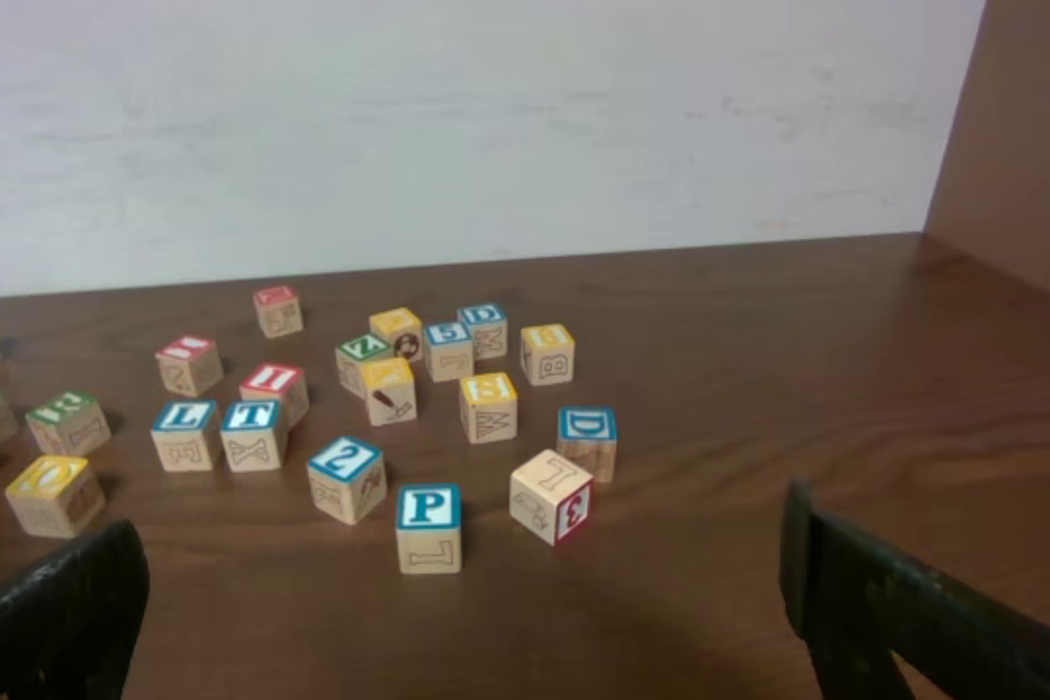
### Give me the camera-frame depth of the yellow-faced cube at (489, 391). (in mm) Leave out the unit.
381

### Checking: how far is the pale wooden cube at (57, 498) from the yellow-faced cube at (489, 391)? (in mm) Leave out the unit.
235

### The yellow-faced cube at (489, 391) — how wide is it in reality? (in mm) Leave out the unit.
32

